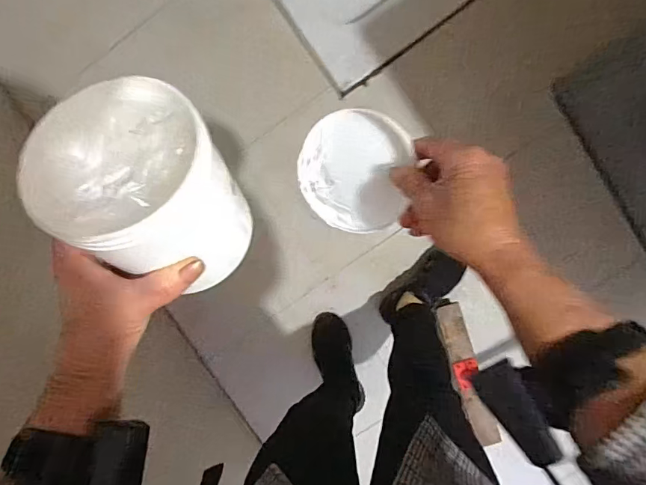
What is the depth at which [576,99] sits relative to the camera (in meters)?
0.846

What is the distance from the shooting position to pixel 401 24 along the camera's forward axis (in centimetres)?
114.3

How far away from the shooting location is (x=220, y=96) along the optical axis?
118.8cm

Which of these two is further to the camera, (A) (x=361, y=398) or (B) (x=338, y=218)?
(A) (x=361, y=398)

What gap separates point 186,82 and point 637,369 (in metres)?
1.150

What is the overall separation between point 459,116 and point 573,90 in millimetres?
273

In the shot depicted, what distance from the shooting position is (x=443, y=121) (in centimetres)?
111.0

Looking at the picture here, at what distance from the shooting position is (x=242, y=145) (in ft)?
3.763

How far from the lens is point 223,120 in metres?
1.201

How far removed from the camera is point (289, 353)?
1138 mm

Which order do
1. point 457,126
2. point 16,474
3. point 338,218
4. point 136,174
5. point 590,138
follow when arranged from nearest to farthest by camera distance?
1. point 136,174
2. point 16,474
3. point 338,218
4. point 590,138
5. point 457,126

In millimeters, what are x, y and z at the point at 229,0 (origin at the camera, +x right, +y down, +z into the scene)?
(-231, -601, 1122)

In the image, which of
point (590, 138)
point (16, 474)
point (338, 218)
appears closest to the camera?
point (16, 474)

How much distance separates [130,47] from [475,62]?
0.848 meters

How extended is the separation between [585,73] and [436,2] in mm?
434

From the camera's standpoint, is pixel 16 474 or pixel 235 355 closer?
pixel 16 474

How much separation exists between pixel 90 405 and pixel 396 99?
0.934 metres

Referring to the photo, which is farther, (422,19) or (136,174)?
(422,19)

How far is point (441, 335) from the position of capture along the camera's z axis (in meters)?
1.042

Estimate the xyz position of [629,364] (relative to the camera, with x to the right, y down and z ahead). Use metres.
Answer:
(0.179, 0.071, 0.264)

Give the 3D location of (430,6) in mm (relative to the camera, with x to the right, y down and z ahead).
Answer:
(263, -577, 1106)

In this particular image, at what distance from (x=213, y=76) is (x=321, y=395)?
2.780ft

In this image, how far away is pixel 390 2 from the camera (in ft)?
3.746
